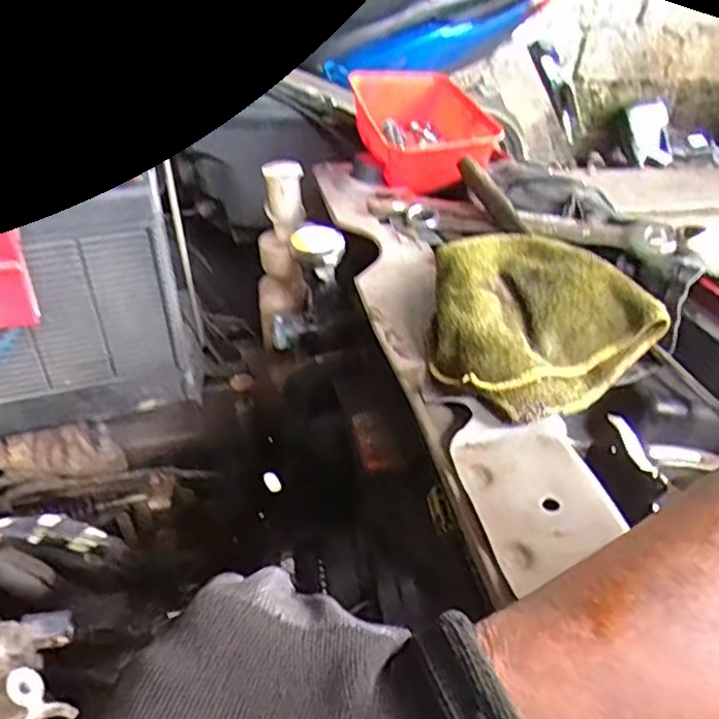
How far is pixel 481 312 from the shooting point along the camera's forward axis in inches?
15.33

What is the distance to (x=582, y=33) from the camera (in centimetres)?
257.5

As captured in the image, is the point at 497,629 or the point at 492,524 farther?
the point at 492,524

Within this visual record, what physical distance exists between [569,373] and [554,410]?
1.26 inches

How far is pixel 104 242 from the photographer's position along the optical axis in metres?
0.487

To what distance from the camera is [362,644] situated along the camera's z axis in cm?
16.3

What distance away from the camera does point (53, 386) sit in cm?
54.1

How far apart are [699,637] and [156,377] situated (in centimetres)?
48.1

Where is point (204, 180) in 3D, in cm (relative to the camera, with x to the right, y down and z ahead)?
(-19.4, -22.3, 82.9)

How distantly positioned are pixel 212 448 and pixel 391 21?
1400 mm

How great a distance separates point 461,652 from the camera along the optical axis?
156 millimetres

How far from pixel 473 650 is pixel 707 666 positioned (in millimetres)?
53

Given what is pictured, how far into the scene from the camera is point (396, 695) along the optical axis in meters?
0.155

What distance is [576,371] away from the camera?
14.60 inches

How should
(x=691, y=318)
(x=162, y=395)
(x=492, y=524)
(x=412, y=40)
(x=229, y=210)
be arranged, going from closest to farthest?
(x=492, y=524) < (x=691, y=318) < (x=162, y=395) < (x=229, y=210) < (x=412, y=40)

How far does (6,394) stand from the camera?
52.9cm

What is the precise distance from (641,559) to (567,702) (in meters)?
0.043

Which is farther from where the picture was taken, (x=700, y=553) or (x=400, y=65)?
(x=400, y=65)

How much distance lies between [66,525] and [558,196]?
1.486ft

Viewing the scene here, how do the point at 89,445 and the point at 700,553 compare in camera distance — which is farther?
the point at 89,445

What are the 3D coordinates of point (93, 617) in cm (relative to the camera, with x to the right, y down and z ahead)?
(-19.1, 18.5, 47.8)

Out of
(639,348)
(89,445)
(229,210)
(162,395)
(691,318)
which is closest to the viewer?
(639,348)

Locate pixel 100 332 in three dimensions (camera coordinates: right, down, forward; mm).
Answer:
(-203, -21, 523)
